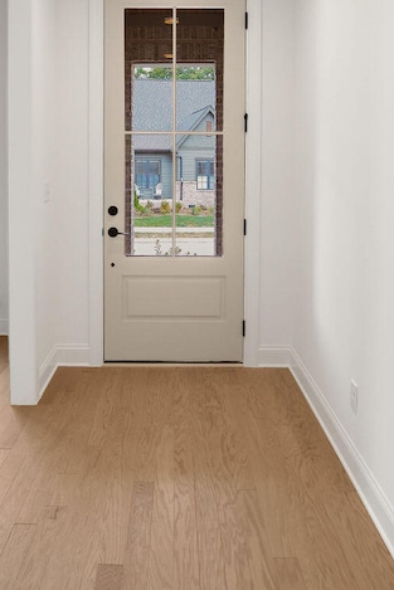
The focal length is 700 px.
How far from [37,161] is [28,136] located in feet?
0.57

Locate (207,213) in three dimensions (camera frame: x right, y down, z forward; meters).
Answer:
(0.06, -0.51, 4.28)

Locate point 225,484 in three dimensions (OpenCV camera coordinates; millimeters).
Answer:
(109, 727, 2866)

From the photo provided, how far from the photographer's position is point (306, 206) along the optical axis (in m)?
3.84

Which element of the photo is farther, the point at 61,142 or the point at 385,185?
the point at 61,142

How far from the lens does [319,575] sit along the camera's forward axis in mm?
2289

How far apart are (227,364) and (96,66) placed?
78.9 inches

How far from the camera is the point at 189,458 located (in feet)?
10.2

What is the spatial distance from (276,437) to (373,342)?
89 centimetres

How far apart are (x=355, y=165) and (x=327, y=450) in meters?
1.26

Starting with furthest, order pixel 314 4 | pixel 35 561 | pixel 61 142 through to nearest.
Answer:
1. pixel 61 142
2. pixel 314 4
3. pixel 35 561

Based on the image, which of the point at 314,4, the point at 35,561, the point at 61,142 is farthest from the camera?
the point at 61,142

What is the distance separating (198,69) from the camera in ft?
13.5

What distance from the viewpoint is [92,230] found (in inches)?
167

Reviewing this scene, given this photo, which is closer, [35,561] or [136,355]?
[35,561]

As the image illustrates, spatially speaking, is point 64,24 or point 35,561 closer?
point 35,561

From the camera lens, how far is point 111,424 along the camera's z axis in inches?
136

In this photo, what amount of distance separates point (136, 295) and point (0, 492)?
70.6 inches

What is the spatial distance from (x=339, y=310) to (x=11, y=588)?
1721 millimetres

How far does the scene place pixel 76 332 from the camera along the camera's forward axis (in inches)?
172

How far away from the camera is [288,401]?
12.5ft

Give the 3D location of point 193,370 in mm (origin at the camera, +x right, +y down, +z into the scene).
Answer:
(-27, 441, 4325)

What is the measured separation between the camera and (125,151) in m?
4.18
